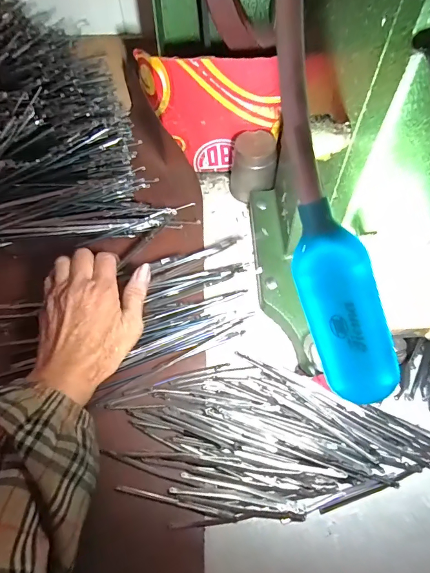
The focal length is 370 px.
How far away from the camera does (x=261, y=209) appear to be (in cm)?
41.9

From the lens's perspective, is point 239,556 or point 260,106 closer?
point 239,556

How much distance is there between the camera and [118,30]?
1.502 feet

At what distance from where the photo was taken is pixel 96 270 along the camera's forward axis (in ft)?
1.158

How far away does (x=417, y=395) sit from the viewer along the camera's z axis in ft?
1.093

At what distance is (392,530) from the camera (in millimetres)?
282

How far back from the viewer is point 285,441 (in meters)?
0.303

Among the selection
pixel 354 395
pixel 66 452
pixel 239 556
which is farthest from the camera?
pixel 239 556

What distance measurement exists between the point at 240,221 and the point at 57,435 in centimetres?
29.2

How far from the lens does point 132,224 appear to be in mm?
415

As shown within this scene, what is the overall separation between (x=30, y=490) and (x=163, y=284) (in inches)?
8.09

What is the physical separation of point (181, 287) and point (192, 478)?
0.175m

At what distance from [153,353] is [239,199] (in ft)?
0.726

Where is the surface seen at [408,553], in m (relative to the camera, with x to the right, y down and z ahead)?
(0.142, 0.195, 0.274)

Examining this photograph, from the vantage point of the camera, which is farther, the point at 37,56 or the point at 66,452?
the point at 37,56

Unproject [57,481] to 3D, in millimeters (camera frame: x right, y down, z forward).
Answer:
(-101, 126, 241)

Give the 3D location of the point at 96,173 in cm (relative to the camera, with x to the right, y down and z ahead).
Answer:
(-13.5, -12.9, 42.7)

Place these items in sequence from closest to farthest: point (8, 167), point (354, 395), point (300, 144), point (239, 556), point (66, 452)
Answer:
point (300, 144) < point (354, 395) < point (66, 452) < point (239, 556) < point (8, 167)

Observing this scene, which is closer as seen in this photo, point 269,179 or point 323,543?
point 323,543

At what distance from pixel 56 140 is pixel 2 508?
345 millimetres

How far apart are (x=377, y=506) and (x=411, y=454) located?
0.050 m

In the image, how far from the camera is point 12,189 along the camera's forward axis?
0.400 meters

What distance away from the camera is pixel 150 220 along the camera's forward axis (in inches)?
16.49
